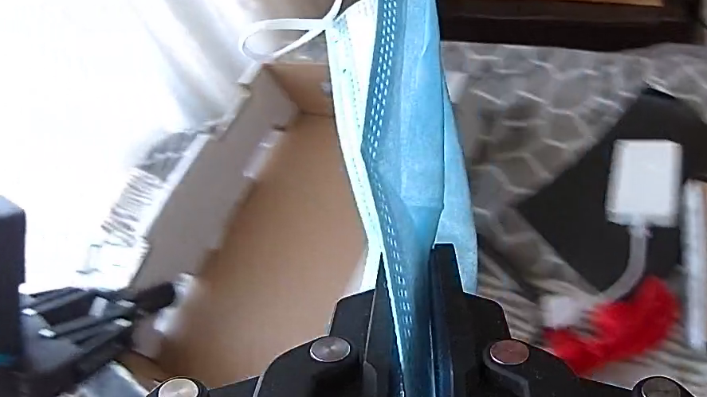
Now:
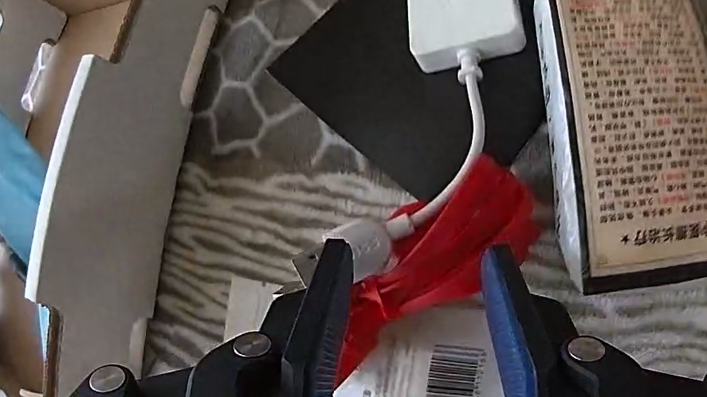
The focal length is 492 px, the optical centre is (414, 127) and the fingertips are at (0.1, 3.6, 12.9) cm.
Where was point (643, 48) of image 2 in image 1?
out of view
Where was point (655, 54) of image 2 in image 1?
out of view
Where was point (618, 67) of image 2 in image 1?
out of view
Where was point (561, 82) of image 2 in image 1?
[699, 244]
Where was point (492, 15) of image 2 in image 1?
[659, 198]
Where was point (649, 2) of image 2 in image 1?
out of view
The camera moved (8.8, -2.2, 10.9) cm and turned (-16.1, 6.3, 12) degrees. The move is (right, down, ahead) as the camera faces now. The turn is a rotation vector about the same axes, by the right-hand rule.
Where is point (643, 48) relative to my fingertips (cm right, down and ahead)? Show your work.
Same point in image 1: out of view, so can't triangulate
Depth ≈ 13.6 cm
Right of the camera ≈ 6.9 cm
Down from the camera ≈ -2.4 cm
Offset = (right, down, depth) − fingertips = (6.9, -2.4, 13.6) − (0.1, 3.6, 12.9) = (6.8, -6.0, 0.7) cm
Between the fingers? no
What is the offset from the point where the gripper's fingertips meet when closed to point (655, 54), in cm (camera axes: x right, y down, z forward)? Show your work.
Same point in image 1: out of view, so can't triangulate
Depth ≈ 13.5 cm
Right of the camera ≈ 7.3 cm
Down from the camera ≈ -2.2 cm
Offset = (right, down, depth) − fingertips = (7.3, -2.2, 13.5) − (0.1, 3.6, 12.9) = (7.2, -5.8, 0.6) cm
Between the fingers? no
